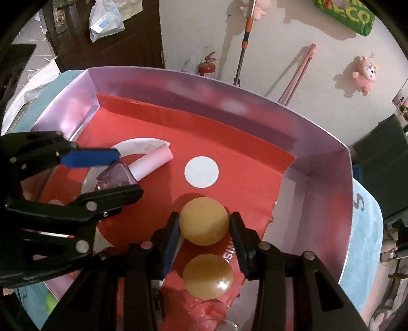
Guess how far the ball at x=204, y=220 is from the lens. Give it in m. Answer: The depth is 0.111 m.
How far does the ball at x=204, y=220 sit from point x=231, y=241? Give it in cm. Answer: The distance is about 3.6 cm.
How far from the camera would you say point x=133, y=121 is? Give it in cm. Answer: Around 16.7 cm.
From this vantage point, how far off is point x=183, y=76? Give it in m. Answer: It's 0.113 m away.
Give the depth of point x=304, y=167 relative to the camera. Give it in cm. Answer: Estimated at 14.1 cm.
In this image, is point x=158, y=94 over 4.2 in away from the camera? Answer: Yes
